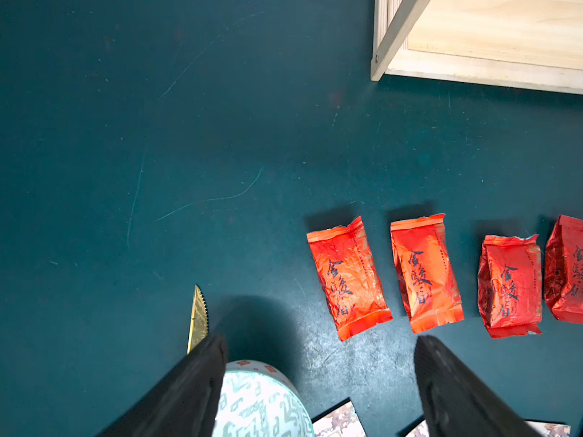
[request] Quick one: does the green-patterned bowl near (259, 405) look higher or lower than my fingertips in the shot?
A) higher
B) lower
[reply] B
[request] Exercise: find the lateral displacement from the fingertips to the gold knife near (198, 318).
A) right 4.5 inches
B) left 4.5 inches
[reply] B
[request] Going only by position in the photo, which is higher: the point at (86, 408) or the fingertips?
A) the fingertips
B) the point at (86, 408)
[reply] A
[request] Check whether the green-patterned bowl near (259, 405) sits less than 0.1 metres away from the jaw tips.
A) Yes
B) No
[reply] B
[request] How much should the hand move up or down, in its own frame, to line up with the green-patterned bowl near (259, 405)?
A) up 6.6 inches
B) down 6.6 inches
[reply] B
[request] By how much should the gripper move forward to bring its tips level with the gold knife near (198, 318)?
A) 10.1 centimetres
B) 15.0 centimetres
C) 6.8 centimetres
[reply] A
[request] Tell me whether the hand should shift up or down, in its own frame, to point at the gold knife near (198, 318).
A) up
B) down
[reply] B
